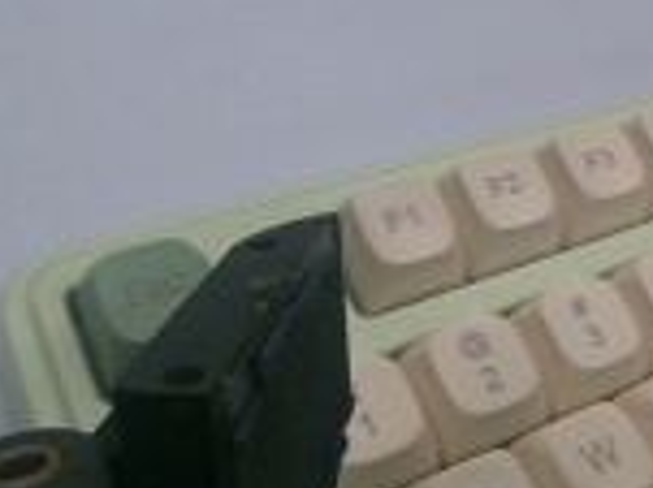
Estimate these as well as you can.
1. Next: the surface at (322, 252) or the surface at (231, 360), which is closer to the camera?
surface at (231, 360)
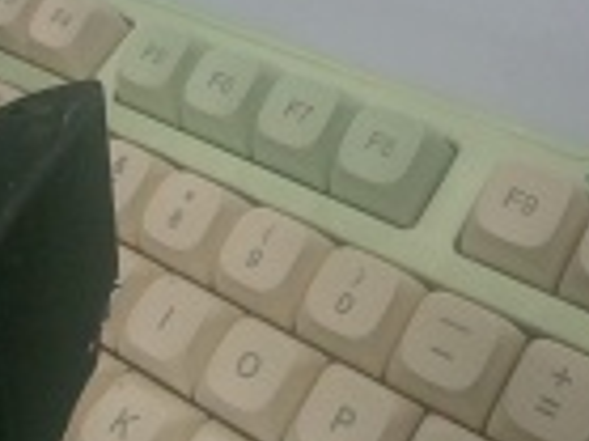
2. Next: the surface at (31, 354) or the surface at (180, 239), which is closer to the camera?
surface at (31, 354)
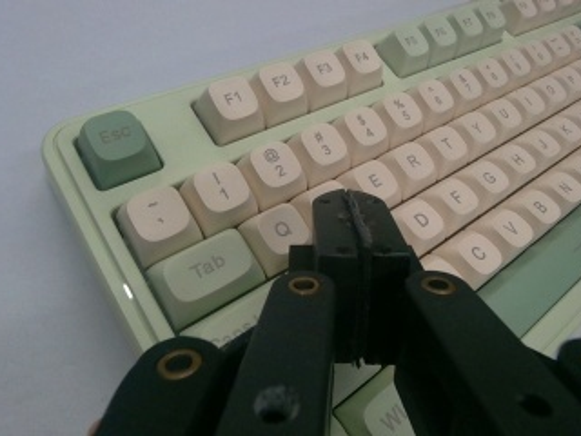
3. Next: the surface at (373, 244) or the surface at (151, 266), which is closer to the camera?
surface at (373, 244)
